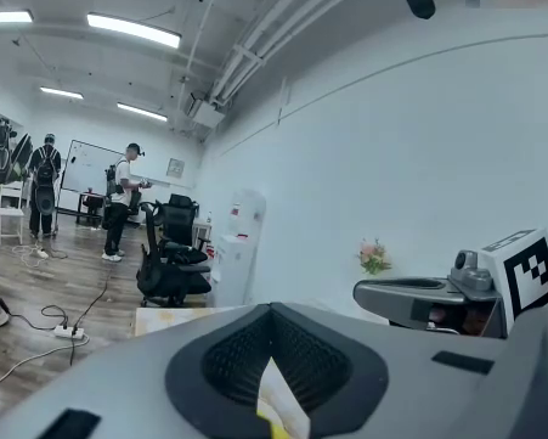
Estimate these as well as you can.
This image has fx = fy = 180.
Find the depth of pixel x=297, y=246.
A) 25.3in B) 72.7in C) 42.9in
C)
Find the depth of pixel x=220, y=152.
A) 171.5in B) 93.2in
B)
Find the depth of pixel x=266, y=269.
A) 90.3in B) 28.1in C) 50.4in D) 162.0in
C)
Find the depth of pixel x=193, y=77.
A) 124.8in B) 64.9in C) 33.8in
B)
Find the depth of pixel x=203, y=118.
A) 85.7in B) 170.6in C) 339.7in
A)
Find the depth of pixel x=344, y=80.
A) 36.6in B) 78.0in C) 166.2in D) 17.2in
A)
